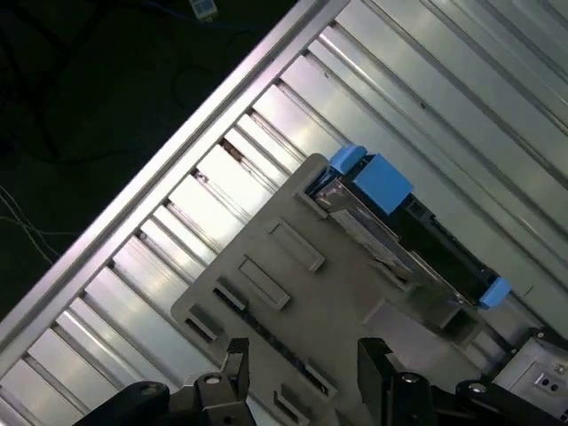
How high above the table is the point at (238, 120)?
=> 0 millimetres
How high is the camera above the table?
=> 340 millimetres
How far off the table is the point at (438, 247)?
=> 155 millimetres
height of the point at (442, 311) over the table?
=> 35 millimetres
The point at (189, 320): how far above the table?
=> 23 millimetres
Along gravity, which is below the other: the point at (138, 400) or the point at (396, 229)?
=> the point at (396, 229)
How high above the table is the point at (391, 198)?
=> 159 millimetres
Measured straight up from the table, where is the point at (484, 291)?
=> 156 millimetres
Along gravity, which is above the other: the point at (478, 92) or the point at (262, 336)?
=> the point at (262, 336)
